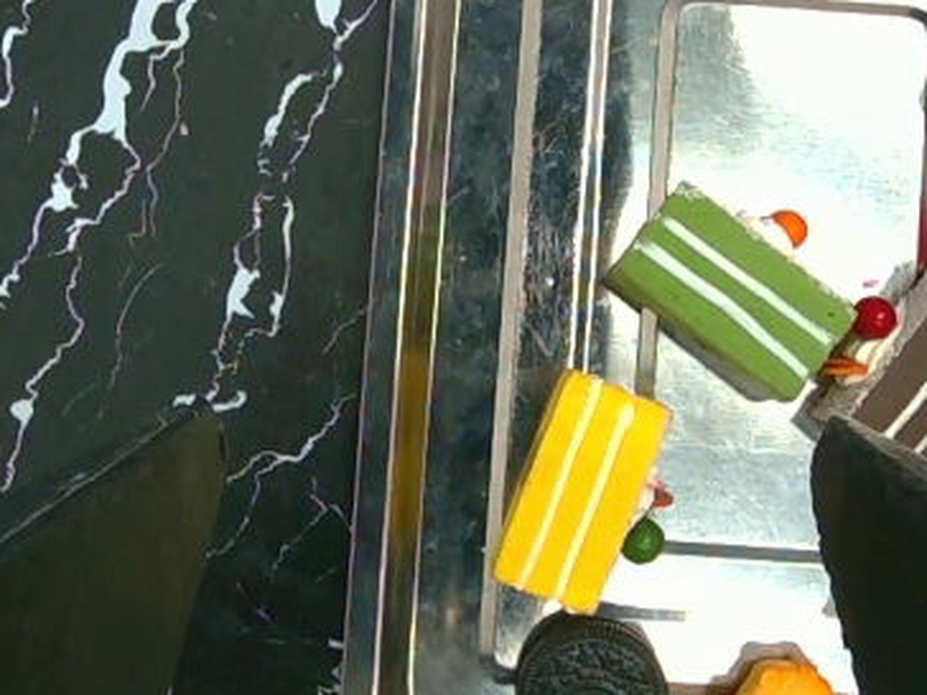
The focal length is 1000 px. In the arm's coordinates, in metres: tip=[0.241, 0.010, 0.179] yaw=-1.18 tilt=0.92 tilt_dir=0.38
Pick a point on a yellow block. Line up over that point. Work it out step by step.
Yellow block: at (597, 449)
Going straight down, the gripper lands at: (510, 391)
Error right in the picture ≈ 0.024 m
Error up in the picture ≈ -0.014 m
Picture right, in the arm's axes = (cos(yaw), sin(yaw)) = (cos(-1.18), sin(-1.18)) = (0.381, -0.925)
Picture up, in the arm's axes = (-sin(yaw), cos(yaw)) = (0.925, 0.381)
Move = error right × picture right + error up × picture up = 0.024 × (0.381, -0.925) + (-0.014) × (0.925, 0.381) = (-0.004, -0.028) m
New position = tip + move = (0.241, 0.010) + (-0.004, -0.028) = (0.237, -0.018) m
Length of the move = √((-0.004)² + (-0.028)²) = 0.028 m
Lined up to begin with (within 0.02 m)? 0.028 ≥ 0.02, so no
